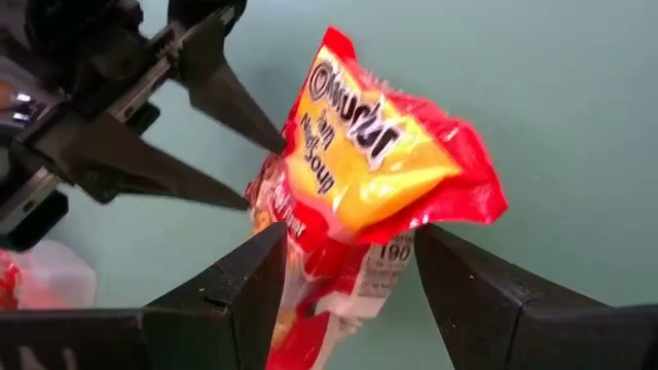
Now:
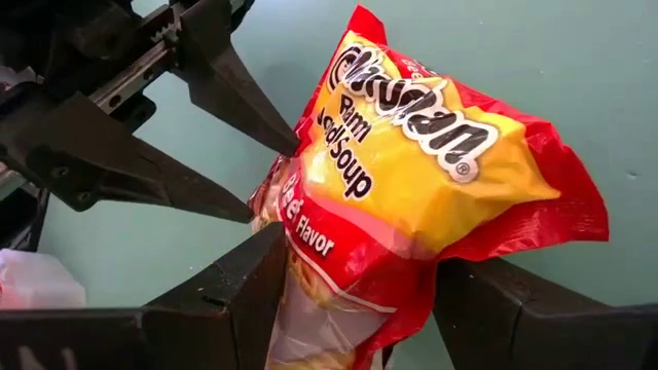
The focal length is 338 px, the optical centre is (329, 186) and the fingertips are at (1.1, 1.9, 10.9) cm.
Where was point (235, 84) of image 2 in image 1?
[230, 92]
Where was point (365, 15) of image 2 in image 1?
[335, 35]
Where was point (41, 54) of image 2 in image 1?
[70, 77]
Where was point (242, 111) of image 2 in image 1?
[236, 114]
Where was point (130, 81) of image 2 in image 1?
[140, 94]
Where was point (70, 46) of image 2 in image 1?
[93, 70]
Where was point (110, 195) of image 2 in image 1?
[127, 190]
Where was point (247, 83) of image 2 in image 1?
[239, 92]
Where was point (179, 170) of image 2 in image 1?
[187, 169]
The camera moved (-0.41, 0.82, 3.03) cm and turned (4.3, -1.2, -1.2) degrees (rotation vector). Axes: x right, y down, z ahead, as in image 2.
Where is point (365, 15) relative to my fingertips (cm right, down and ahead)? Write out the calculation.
Same point in image 1: (335, 35)
Lens distortion: small
Corrected for the turn = (335, 35) rotated by (-4.3, 1.2, 1.2) degrees = (345, 65)
Shift in y = 65 - 15 = 50 px
Pixels from centre = 65 - 186 = -121 px
Depth = (focal length × move down - pixels from centre × move ahead) / shift = (338 × 0.82 - (-121) × 3.03) / 50 = (277.16 - (-366.63)) / 50 = 643.79 / 50 = 12.9 cm
Right of the camera = (x - centre x) × depth / focal length = (365 - 329) × 12.9 / 338 = 1.4 cm
Down from the camera = (y - centre y) × depth / focal length = (15 - 186) × 12.9 / 338 = -6.5 cm
Offset = (right, down, depth) - fingertips = (1.4, -6.5, 12.9) - (1.1, 1.9, 10.9) = (0.3, -8.4, 2.0) cm
Would closing now pinch that exact spot? no
